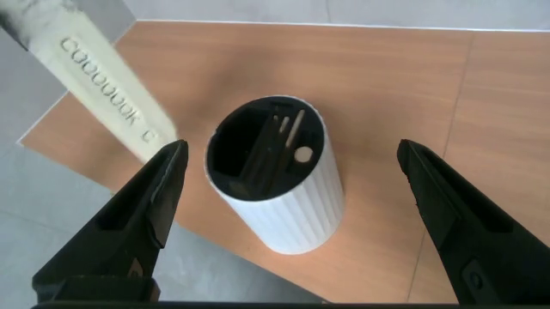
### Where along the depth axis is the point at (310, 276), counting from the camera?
The distance from the camera to the point at (310, 276) is 0.434 meters.

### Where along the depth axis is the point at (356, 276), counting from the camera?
The distance from the camera to the point at (356, 276) is 0.416 meters.

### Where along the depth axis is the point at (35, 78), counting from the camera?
The distance from the camera to the point at (35, 78) is 0.848 meters.

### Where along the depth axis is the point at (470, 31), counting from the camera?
The distance from the camera to the point at (470, 31) is 0.591 meters.

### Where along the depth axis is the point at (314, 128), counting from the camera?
The distance from the camera to the point at (314, 128) is 0.328 meters.

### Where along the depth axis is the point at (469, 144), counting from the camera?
The distance from the camera to the point at (469, 144) is 0.483 meters.

